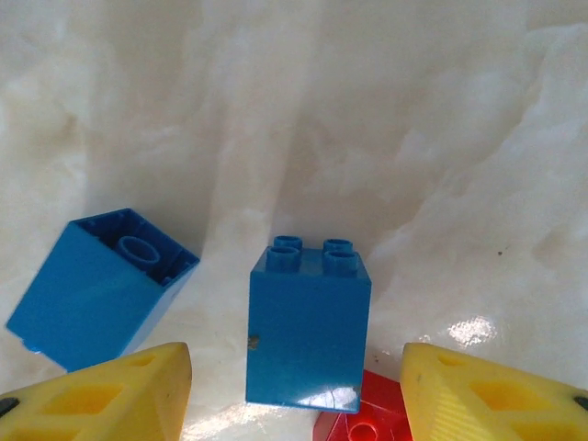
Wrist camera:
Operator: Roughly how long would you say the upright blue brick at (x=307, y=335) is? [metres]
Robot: I'd put the upright blue brick at (x=307, y=335) at 0.047 m.
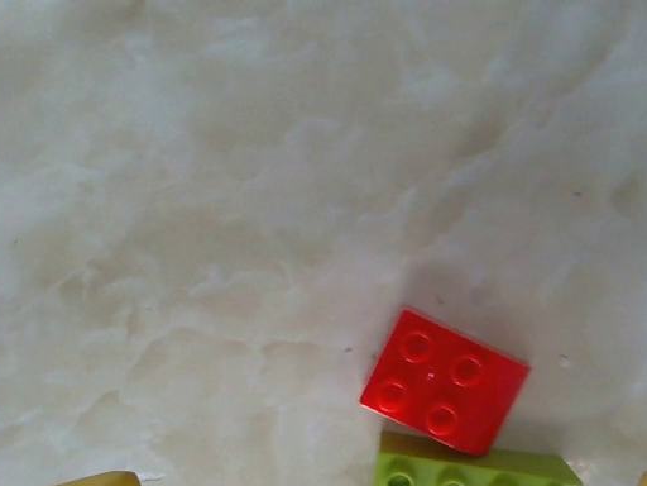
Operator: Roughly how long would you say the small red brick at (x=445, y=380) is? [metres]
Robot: I'd put the small red brick at (x=445, y=380) at 0.045 m.
